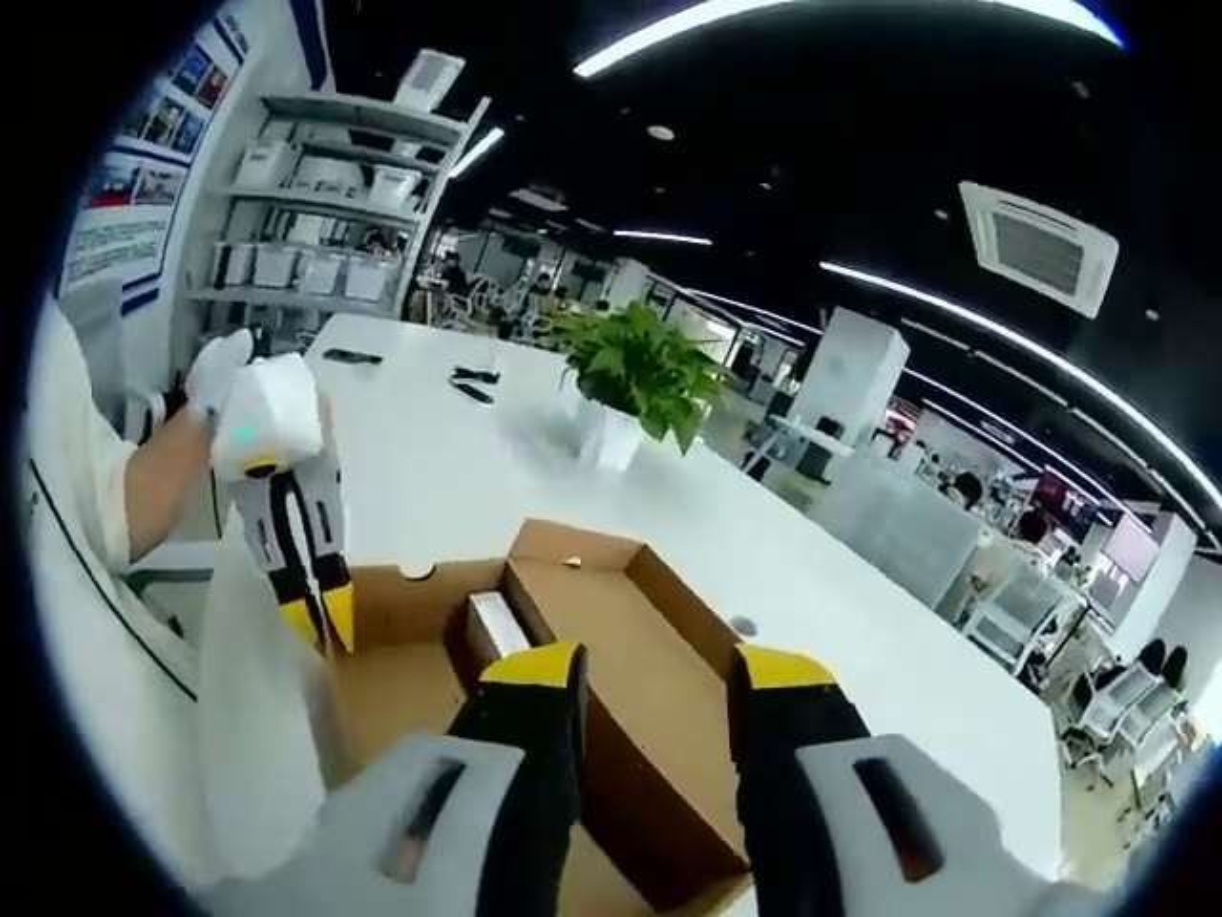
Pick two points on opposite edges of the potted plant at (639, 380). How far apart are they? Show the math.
Actual size ≈ 26.1 cm
Opposite edges: (582, 395), (716, 361)
Apparent size = √((716 − 582)² + (395 − 361)²) = 138 px
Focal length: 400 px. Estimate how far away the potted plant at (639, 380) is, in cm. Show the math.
Distance = focal length × actual size / apparent size = 400 × 26.1 / 138 = 75.7 cm
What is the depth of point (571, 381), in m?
1.458
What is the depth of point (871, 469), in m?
1.010
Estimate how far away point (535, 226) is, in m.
4.837
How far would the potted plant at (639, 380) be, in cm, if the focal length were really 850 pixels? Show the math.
Distance = focal length × actual size / apparent size = 850 × 26.1 / 138 = 160.8 cm
